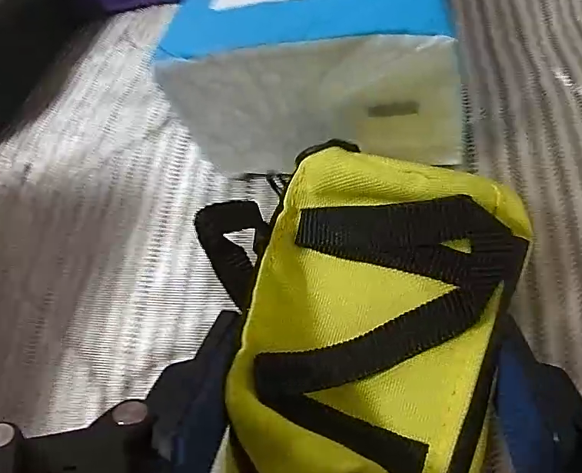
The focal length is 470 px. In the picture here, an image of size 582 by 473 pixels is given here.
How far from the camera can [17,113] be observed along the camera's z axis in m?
0.253

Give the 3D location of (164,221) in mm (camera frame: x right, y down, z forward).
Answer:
(-48, -5, 176)

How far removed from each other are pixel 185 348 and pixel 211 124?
0.236ft

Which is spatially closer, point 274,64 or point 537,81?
point 274,64

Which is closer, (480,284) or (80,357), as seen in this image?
(480,284)

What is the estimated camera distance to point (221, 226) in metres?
0.142

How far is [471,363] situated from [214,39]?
4.28 inches

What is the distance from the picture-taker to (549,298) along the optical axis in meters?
0.124

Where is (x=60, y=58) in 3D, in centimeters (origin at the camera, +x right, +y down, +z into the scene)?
(-15.9, -11.4, 27.5)

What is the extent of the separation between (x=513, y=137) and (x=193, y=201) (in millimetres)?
121

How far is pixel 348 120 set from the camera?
139mm

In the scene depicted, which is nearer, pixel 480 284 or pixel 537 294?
pixel 480 284

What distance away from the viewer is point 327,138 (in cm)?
14.7

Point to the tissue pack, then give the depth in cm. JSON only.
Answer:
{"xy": [324, 23], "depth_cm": 11.7}

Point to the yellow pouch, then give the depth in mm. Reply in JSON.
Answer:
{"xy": [378, 369], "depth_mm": 106}

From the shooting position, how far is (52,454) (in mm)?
72

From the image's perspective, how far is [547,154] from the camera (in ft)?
0.484

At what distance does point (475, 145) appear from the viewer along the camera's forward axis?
0.515 feet
